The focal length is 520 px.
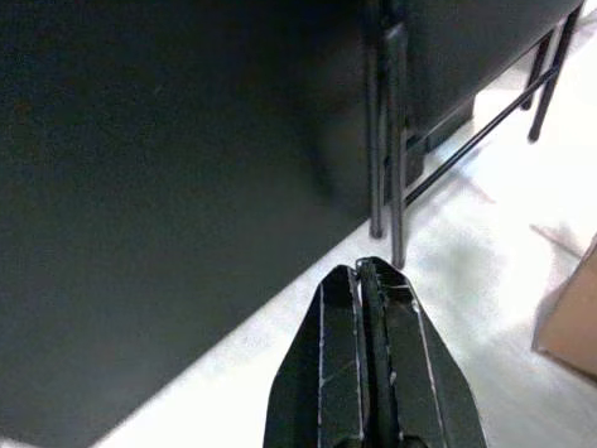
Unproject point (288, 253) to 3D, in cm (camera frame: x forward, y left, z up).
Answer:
(85.4, 1.6, -4.8)

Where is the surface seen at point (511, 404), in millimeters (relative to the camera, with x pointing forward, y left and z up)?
(760, -318, -270)

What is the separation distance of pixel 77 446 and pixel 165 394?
0.481 feet

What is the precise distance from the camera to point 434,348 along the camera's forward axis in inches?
3.05

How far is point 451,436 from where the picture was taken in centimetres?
6.6

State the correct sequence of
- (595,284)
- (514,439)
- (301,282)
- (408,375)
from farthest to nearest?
1. (301,282)
2. (514,439)
3. (595,284)
4. (408,375)

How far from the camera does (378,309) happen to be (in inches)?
3.29

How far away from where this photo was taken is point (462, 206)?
0.964 metres

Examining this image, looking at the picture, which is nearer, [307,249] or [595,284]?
[595,284]

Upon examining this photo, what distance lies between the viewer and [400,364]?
74 millimetres

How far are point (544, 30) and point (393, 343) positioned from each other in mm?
798

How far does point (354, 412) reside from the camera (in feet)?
0.223

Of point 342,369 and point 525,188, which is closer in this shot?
point 342,369

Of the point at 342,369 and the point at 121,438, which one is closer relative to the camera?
the point at 342,369

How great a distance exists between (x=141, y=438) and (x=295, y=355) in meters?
0.870

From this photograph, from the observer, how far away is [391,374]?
7.3 cm

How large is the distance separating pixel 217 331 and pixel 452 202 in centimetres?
48.9

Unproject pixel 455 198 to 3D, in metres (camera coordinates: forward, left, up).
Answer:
(0.976, -0.297, 0.048)

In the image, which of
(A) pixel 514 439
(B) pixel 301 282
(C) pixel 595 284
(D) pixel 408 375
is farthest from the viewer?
(B) pixel 301 282

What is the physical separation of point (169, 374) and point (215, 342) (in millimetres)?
86

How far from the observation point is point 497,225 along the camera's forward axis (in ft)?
3.042

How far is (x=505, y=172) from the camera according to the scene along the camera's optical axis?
0.986 metres
